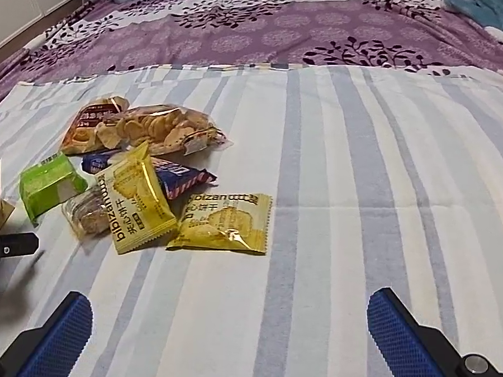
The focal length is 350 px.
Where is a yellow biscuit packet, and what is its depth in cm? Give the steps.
Location: (213, 220)
Opposite edges: (182, 218), (268, 224)
Span in pixels = sqrt((268 - 182)**2 + (224 - 218)**2) = 86 px
Physical span ~ 6.4 cm
Depth = focal length * physical span / span in pixels = 350 * 6.4 / 86 = 26.0 cm
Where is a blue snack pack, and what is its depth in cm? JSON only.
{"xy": [176, 177], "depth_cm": 26.9}
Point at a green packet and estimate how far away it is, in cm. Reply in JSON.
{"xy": [49, 182], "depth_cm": 30.3}
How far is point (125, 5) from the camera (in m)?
1.23
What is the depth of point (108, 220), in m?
0.27
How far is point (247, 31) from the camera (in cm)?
79.3
